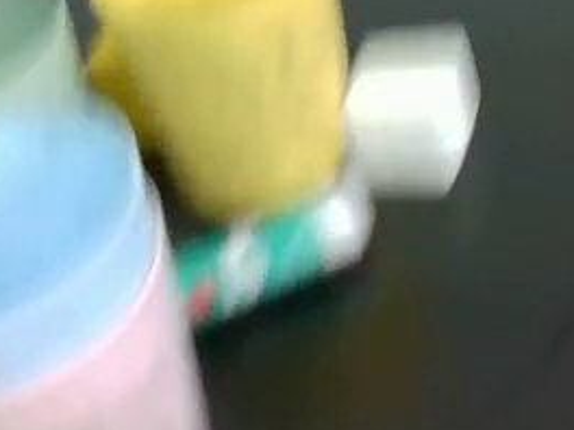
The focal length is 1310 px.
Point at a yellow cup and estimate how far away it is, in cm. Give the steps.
Pixel: (261, 16)
Opposite edges: (130, 71), (345, 37)
Apparent size = sqrt((345 - 130)^2 + (71 - 37)^2) = 218 px
Real size: about 6.8 cm
Depth = focal length * real size / apparent size = 1310 * 6.8 / 218 = 40.9 cm
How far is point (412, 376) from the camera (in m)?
0.351
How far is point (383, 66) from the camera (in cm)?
43.2
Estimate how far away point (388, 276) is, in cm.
38.5
